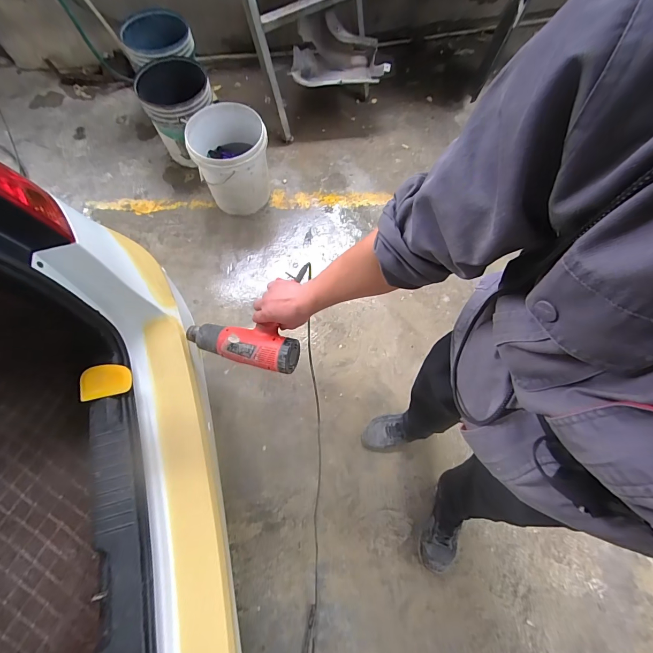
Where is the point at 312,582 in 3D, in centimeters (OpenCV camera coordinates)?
(-4.8, 82.4, 115.3)

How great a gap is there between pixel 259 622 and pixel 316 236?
1446 millimetres

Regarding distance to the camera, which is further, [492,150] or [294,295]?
[294,295]

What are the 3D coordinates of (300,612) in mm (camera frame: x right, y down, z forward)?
(-86, 894, 1125)

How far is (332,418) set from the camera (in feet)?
4.246

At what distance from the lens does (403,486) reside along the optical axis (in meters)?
1.253

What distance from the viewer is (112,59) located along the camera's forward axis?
5.936 ft

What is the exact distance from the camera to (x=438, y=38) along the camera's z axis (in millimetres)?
2083

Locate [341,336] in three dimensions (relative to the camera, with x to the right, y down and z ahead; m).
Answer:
(0.059, 0.034, 1.439)

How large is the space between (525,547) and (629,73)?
1.461m

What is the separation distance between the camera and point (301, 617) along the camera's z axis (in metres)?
1.121

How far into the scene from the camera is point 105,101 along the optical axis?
181.3 centimetres

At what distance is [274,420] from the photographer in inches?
51.60

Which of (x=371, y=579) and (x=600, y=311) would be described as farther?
(x=371, y=579)

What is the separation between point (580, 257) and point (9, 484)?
1046 millimetres

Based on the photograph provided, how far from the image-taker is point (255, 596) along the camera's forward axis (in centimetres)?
112.9

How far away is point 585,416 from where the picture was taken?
25.7cm

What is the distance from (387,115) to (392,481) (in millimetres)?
1885

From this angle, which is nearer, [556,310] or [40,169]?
[556,310]

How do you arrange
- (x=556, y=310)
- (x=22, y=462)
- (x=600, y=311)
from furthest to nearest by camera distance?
(x=22, y=462) > (x=556, y=310) > (x=600, y=311)

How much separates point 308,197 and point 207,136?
1.743ft

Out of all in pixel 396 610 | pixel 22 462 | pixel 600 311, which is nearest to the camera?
pixel 600 311

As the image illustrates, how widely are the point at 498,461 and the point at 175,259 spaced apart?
1540mm
